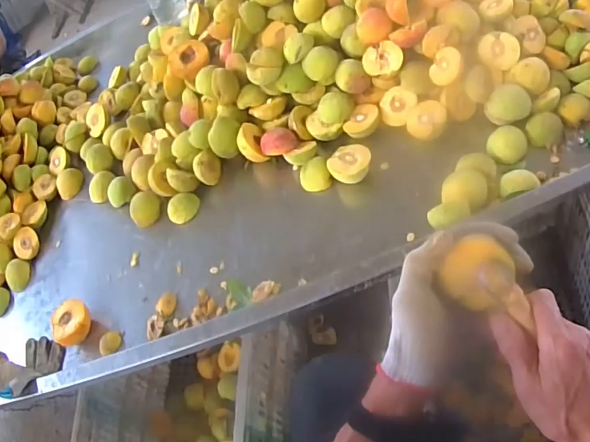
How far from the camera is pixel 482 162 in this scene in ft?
2.122

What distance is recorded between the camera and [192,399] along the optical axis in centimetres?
100.7

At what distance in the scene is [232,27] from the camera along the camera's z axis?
840 mm

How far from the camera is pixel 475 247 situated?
36.0 centimetres

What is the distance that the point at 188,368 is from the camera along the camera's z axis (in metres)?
1.073

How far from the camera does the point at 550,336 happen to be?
0.324 m

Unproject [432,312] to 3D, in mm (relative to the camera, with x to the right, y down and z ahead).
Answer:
(102, 72, 364)

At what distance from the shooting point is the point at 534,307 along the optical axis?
342 mm

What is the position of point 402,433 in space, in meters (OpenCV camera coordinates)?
(0.077, 0.181, 0.384)

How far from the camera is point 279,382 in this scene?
0.903 m

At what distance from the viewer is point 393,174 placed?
0.719 metres
